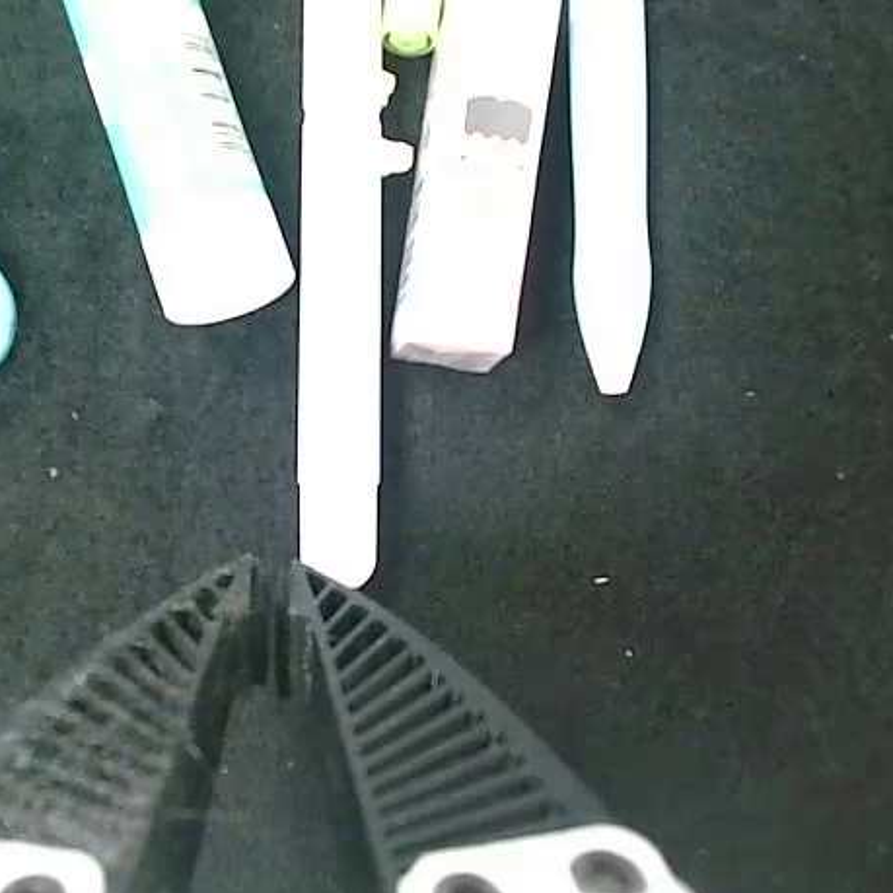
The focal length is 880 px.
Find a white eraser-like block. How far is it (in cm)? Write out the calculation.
Pixel: (479, 193)
Edge pixels: (415, 172), (533, 189)
Span in the image = √((533 − 415)² + (189 − 172)²) = 119 px
Physical span ≈ 1.9 cm
Distance from the camera = focal length × physical span / span in the image = 880 × 1.9 / 119 = 14.1 cm
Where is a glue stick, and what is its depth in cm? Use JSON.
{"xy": [181, 156], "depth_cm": 13.6}
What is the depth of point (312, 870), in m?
0.145
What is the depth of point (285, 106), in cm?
15.1
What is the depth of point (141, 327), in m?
0.146
